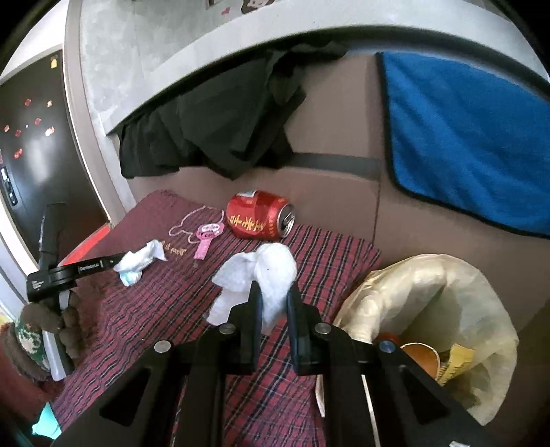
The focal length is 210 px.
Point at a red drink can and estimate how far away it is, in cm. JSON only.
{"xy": [256, 215], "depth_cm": 31.3}
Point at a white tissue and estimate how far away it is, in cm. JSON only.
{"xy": [130, 267], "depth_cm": 27.5}
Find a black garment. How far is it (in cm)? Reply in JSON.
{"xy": [226, 124], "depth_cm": 26.2}
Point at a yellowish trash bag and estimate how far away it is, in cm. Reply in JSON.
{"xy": [438, 301], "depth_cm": 21.4}
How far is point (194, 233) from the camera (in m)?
0.383
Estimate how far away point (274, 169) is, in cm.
31.3
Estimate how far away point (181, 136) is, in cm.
33.2
